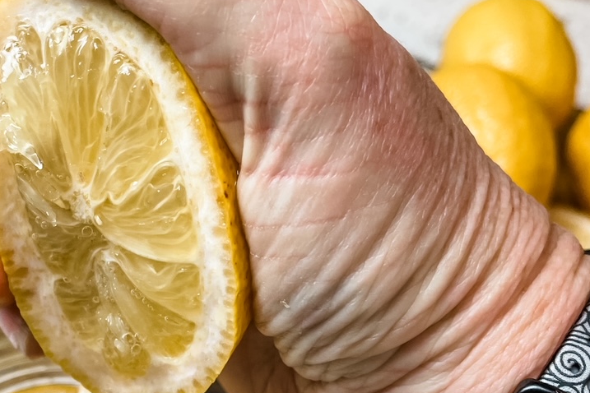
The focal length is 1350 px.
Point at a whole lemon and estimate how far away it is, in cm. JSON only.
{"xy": [504, 122], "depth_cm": 42.7}
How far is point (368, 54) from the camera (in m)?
0.285
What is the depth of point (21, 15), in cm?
29.5
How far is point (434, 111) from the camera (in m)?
0.302
